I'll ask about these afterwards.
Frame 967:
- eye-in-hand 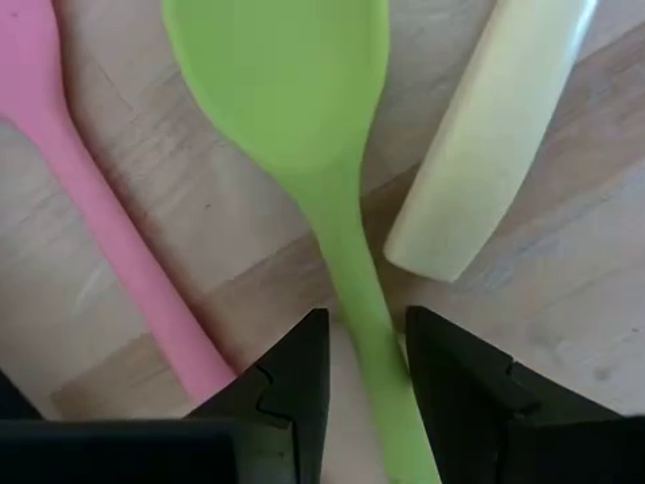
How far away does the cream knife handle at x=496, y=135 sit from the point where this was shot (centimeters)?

About 9.7 centimetres.

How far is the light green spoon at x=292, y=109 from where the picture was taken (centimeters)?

About 10.0 centimetres.

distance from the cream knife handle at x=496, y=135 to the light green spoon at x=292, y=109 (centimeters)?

About 4.6 centimetres.

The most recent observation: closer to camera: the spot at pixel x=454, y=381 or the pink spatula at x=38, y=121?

The spot at pixel x=454, y=381.

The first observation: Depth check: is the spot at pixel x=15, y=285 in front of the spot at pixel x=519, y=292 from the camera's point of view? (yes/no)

No.

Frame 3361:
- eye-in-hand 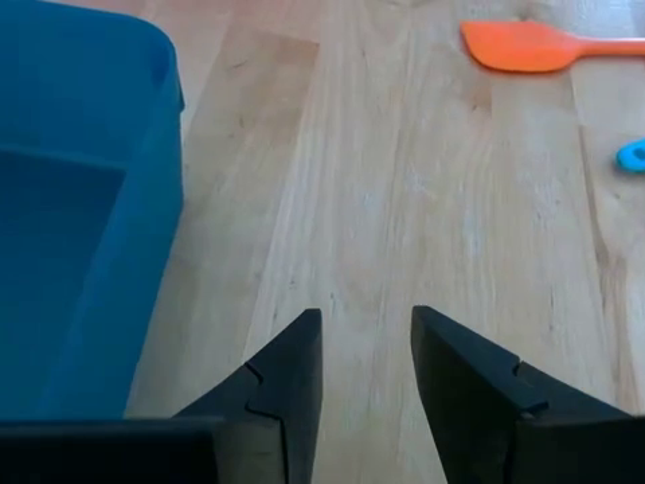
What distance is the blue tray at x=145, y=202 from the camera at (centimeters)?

About 12.3 centimetres.

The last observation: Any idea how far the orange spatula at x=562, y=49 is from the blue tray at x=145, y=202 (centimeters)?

About 24.2 centimetres.

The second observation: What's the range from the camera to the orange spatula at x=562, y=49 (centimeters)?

About 24.4 centimetres.

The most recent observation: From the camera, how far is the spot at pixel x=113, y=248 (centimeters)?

About 10.4 centimetres.

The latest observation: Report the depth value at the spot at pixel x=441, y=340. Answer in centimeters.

About 8.4 centimetres.

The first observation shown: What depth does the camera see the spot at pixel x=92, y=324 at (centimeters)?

About 13.8 centimetres.

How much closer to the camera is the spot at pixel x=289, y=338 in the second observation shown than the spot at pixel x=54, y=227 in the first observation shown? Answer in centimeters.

4.4 centimetres.

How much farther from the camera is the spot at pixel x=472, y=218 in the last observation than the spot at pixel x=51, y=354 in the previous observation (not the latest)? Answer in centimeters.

4.8 centimetres.

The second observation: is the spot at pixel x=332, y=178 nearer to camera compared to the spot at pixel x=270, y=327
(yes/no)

No.

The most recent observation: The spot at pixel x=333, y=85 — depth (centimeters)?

About 22.0 centimetres.

